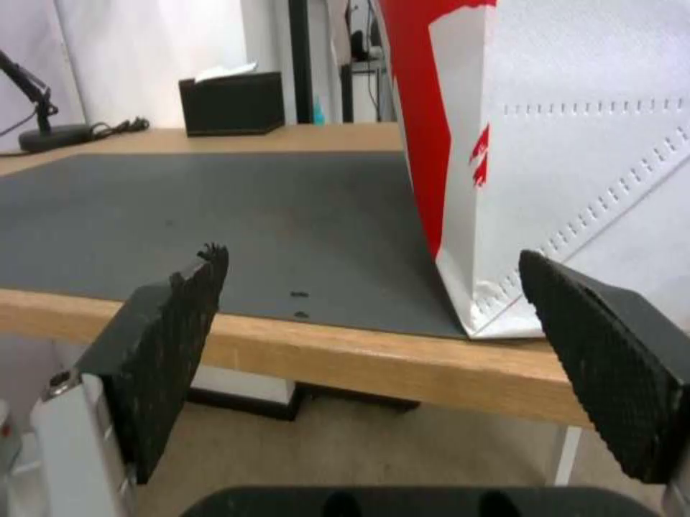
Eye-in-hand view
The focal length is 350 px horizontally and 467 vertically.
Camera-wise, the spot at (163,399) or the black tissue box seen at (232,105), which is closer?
the spot at (163,399)
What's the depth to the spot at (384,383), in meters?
approx. 0.243 m
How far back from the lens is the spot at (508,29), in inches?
approx. 7.0 in
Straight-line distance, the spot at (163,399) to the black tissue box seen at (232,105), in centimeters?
approx. 77.5 cm
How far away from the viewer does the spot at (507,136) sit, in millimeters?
approx. 193 mm
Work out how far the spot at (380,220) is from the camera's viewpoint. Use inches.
approx. 15.1 in
